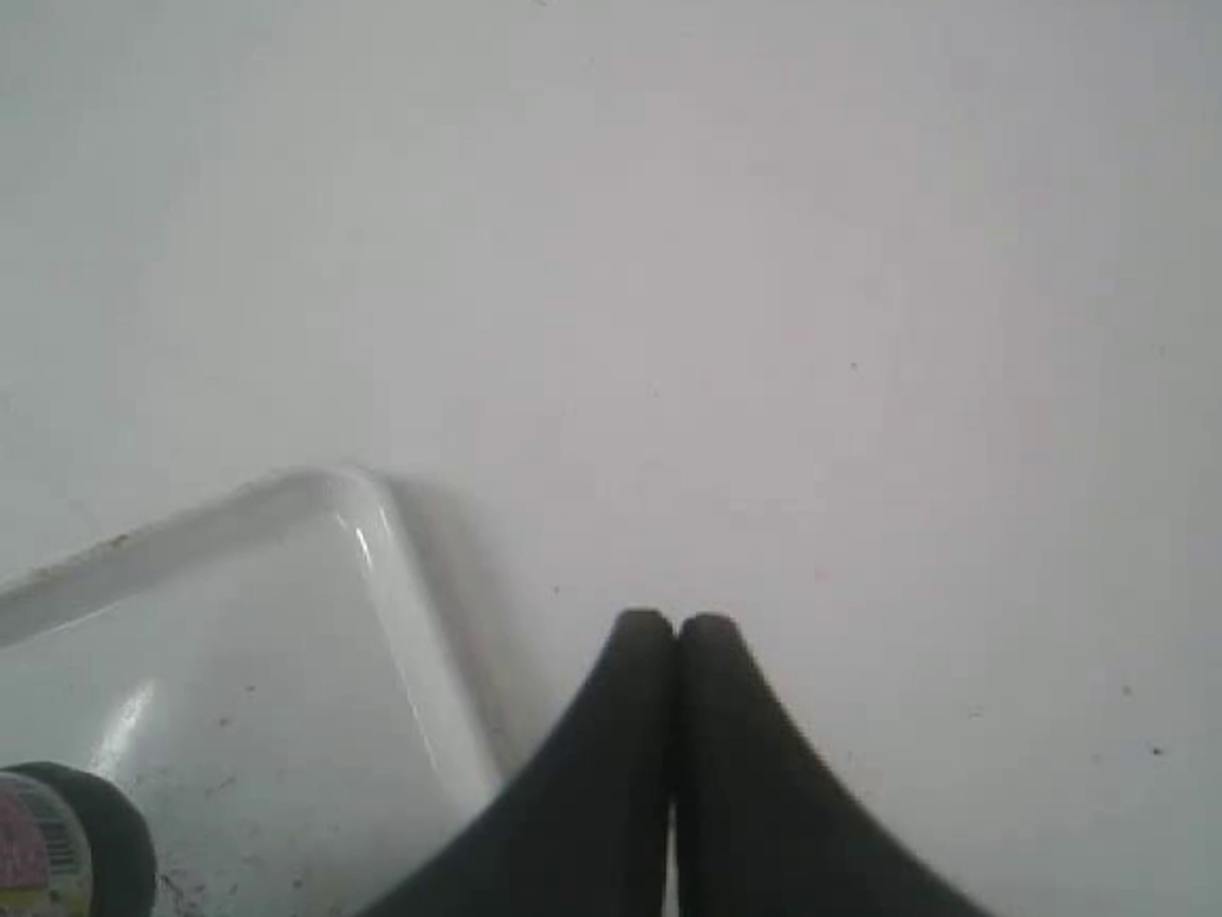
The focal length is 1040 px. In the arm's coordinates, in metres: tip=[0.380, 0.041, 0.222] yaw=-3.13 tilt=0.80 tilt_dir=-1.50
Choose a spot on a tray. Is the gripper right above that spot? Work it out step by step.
Tray: pixel (236, 656)
Going straight down, the gripper lands at: (703, 836)
Error right in the picture ≈ -0.148 m
Error up in the picture ≈ 0.053 m
Picture right, in the arm's axes = (cos(yaw), sin(yaw)) = (cos(-3.13), sin(-3.13)) = (-1.000, -0.012)
Picture up, in the arm's axes = (-sin(yaw), cos(yaw)) = (0.012, -1.000)
Move = error right × picture right + error up × picture up = -0.148 × (-1.000, -0.012) + 0.053 × (0.012, -1.000) = (0.149, -0.051) m
Target = tip + move = (0.380, 0.041) + (0.149, -0.051) = (0.529, -0.010) m
Length of the move = √(0.149² + (-0.051)²) = 0.157 m
Lined up (within 0.02 m)? 0.157 ≥ 0.02, so no
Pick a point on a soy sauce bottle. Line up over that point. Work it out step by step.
Soy sauce bottle: pixel (54, 890)
Going straight down, the gripper lands at: (703, 836)
Error right in the picture ≈ -0.139 m
Error up in the picture ≈ -0.017 m
Picture right, in the arm's axes = (cos(yaw), sin(yaw)) = (cos(-3.13), sin(-3.13)) = (-1.000, -0.012)
Picture up, in the arm's axes = (-sin(yaw), cos(yaw)) = (0.012, -1.000)
Move = error right × picture right + error up × picture up = -0.139 × (-1.000, -0.012) + (-0.017) × (0.012, -1.000) = (0.139, 0.019) m
Target = tip + move = (0.380, 0.041) + (0.139, 0.019) = (0.519, 0.060) m
Length of the move = √(0.139² + 0.019²) = 0.140 m
Lined up to begin with (within 0.02 m)? 0.140 ≥ 0.02, so no
